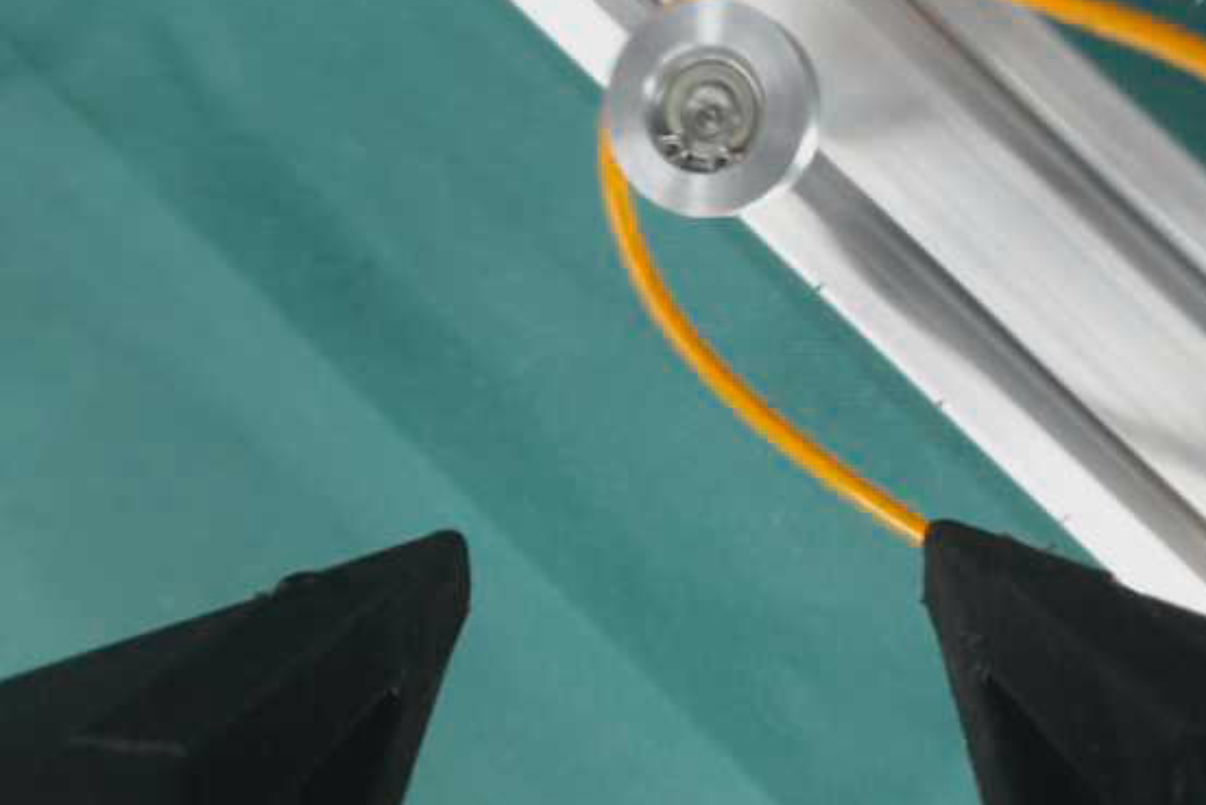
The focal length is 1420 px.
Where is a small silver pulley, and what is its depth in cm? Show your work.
Position in the image: (714, 94)
Endpoints: (605, 106), (816, 106)
Apparent size = 816 - 605 = 211 px
Physical size ≈ 3.3 cm
Depth = focal length · physical size / apparent size = 1420 · 3.3 / 211 = 22.2 cm
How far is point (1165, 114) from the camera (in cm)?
26.1
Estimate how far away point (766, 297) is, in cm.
28.9
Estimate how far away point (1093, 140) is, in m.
0.24
